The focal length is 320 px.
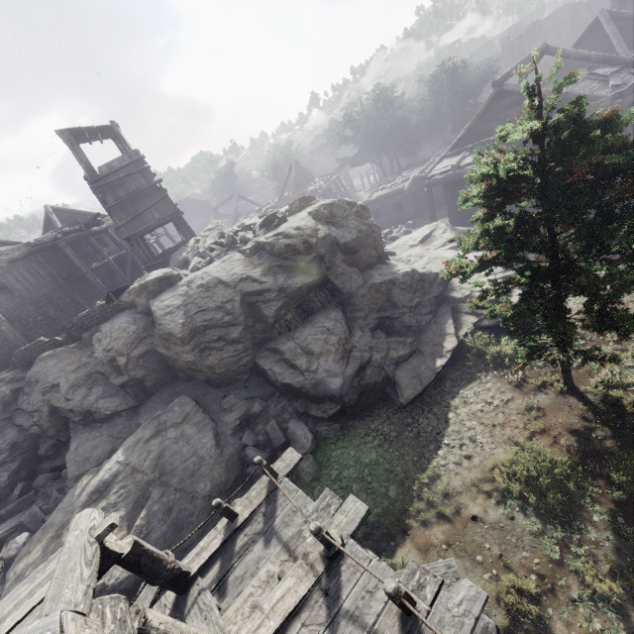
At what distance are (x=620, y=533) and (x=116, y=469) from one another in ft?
41.6

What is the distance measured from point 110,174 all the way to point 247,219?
19.8 metres

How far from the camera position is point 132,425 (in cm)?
1334

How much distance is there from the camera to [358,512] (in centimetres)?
583

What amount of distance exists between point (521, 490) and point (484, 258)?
5.56 meters

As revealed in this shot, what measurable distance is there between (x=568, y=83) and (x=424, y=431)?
8915 mm

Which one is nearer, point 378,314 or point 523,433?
point 523,433

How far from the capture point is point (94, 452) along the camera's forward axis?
12984mm

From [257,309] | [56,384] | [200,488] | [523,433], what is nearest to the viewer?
[523,433]

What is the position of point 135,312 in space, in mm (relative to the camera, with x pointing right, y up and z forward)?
(-8019, 197, 13984)

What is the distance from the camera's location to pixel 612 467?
714cm

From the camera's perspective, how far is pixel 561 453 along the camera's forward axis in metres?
7.80

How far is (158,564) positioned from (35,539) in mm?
6160

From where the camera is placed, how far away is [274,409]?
11.8 m

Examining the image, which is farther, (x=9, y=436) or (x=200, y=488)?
(x=9, y=436)

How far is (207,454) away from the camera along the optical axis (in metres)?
10.9

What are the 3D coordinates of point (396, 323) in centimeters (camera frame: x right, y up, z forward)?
(327, -26, 1298)

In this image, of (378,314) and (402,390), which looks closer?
(402,390)

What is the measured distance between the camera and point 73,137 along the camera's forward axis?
730 inches

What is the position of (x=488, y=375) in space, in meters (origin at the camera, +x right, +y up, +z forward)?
(5.80, -1.99, 10.70)

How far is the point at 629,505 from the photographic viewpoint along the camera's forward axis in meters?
6.48

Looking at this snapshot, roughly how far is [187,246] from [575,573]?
20.1 m

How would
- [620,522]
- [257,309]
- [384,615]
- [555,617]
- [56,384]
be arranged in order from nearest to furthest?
1. [384,615]
2. [555,617]
3. [620,522]
4. [257,309]
5. [56,384]
